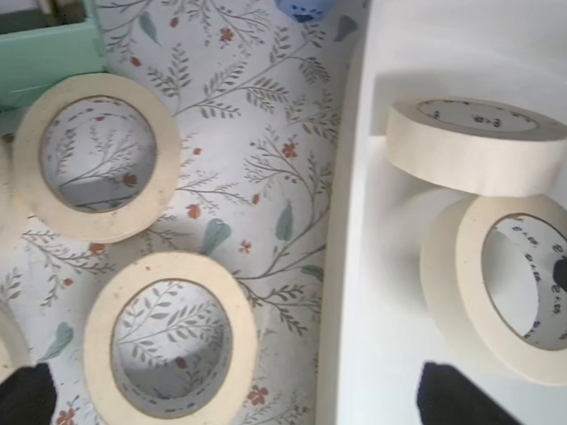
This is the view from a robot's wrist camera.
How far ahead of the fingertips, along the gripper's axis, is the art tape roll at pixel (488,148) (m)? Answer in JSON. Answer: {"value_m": 0.156}
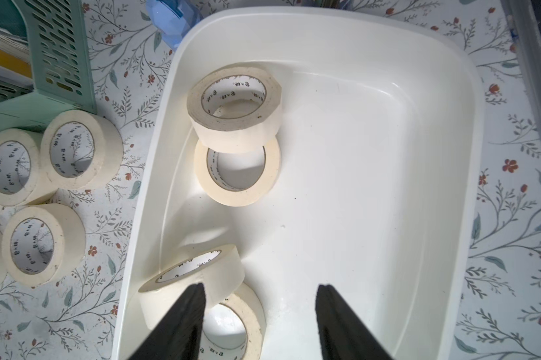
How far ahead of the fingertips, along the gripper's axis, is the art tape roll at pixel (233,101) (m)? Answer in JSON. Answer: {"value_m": 0.258}
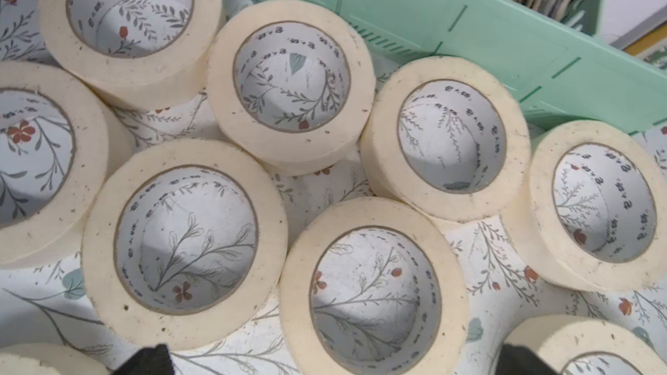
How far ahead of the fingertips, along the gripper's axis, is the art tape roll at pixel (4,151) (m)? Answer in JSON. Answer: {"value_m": 0.152}
